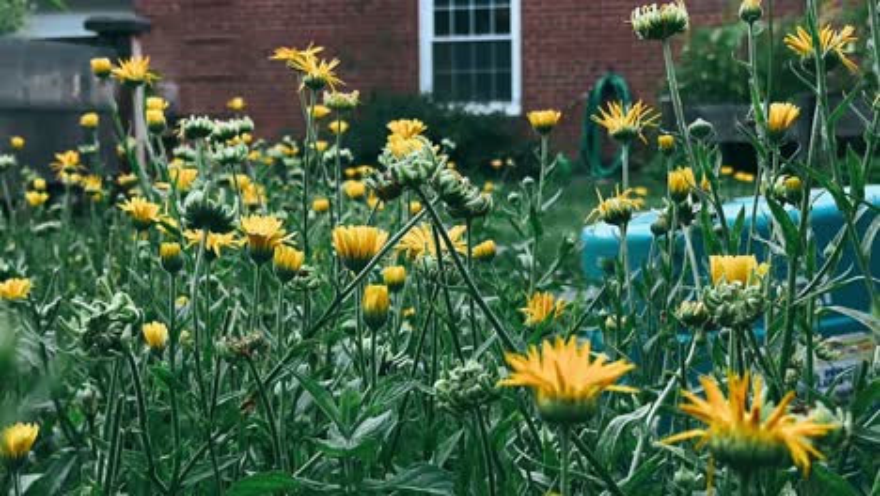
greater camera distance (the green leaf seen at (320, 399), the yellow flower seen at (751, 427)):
green leaf
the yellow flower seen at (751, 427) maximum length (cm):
6.2
